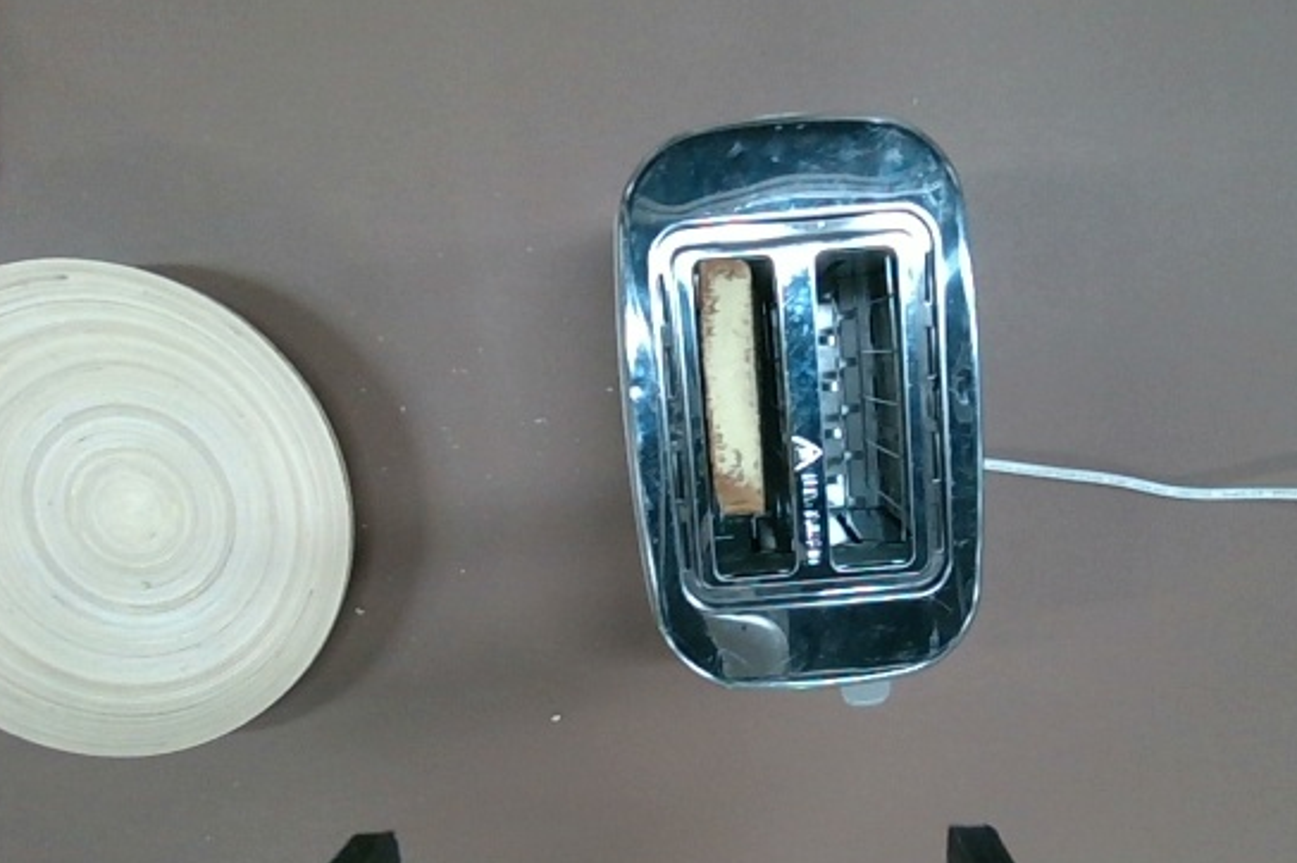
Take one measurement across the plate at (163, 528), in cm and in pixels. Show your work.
True span ≈ 29.3 cm
Opposite edges: (160, 277), (160, 752)
Span in the image = 752 − 277 = 475 px
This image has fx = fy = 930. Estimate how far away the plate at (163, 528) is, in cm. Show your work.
Depth = focal length × true span ÷ span in the image = 930 × 29.3 ÷ 475 = 57.4 cm
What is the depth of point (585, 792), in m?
0.618
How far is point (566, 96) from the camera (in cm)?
54.6
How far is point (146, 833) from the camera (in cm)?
62.2
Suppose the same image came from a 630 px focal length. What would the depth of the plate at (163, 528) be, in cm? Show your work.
Depth = focal length × true span ÷ span in the image = 630 × 29.3 ÷ 475 = 38.9 cm
